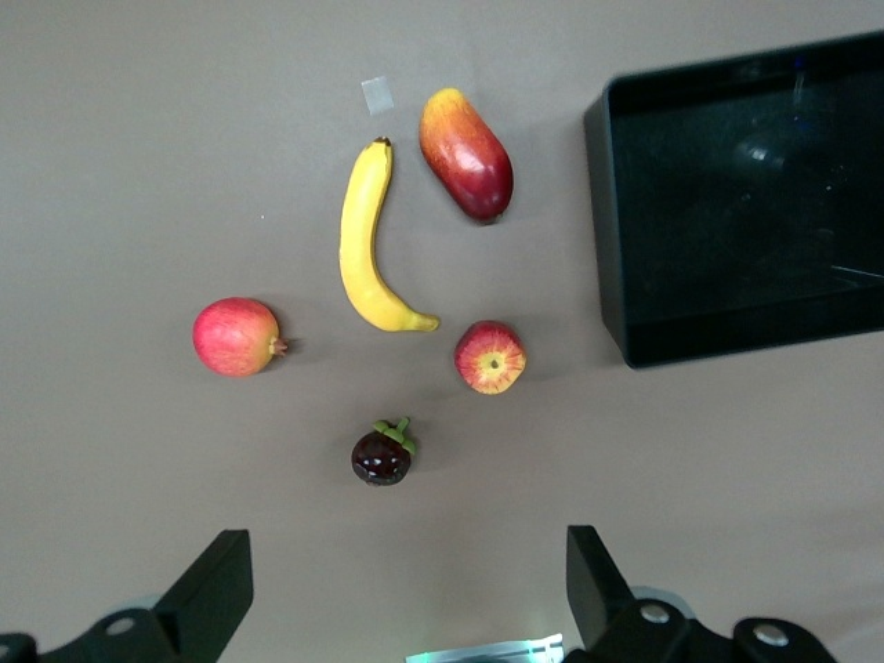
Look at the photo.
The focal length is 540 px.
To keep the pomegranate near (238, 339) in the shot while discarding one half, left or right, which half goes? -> right
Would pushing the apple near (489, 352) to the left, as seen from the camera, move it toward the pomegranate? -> yes
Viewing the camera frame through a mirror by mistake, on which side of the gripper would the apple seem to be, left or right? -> left
